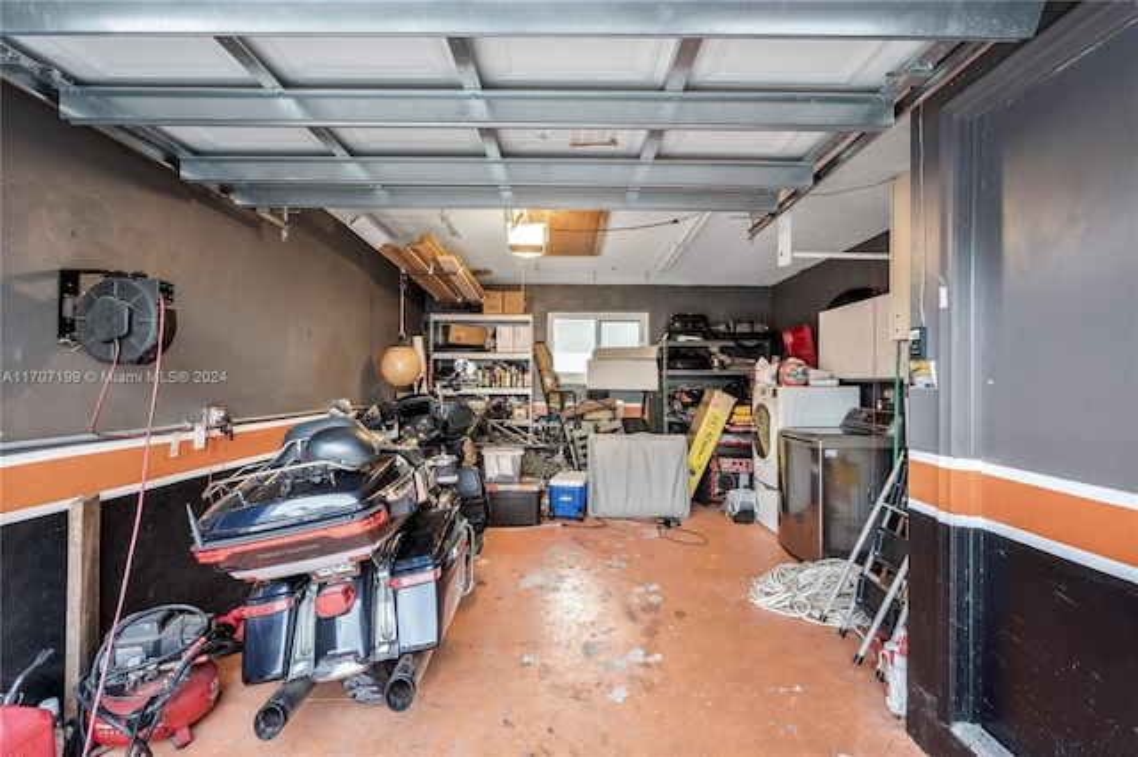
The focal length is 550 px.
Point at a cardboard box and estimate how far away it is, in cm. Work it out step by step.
Position in the image: (706, 432)
Edges: (689, 494), (721, 390)
Size in pixels = sqrt((721 - 689)**2 + (494 - 390)**2) = 109 px
Actual size ~ 87.5 cm
Distance = focal length * actual size / size in pixels = 550 * 87.5 / 109 = 441.5 cm
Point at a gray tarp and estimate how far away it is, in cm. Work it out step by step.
Position in the image: (637, 475)
Edges: (589, 473), (687, 478)
Size in pixels = sqrt((687 - 589)**2 + (478 - 473)**2) = 98 px
Actual size ~ 73.5 cm
Distance = focal length * actual size / size in pixels = 550 * 73.5 / 98 = 412.5 cm
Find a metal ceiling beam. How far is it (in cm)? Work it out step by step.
Position in the image: (472, 109)
Edges: (59, 102), (891, 109)
Size in pixels = sqrt((891 - 59)**2 + (109 - 102)**2) = 832 px
Actual size ~ 286.7 cm
Distance = focal length * actual size / size in pixels = 550 * 286.7 / 832 = 189.5 cm
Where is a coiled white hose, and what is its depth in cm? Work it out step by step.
Position in the image: (808, 592)
Edges: (751, 585), (870, 619)
Size in pixels = sqrt((870 - 751)**2 + (619 - 585)**2) = 124 px
Actual size ~ 64.4 cm
Distance = focal length * actual size / size in pixels = 550 * 64.4 / 124 = 285.6 cm
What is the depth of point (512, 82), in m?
1.858
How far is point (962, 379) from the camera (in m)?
1.852
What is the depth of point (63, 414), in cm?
194.8
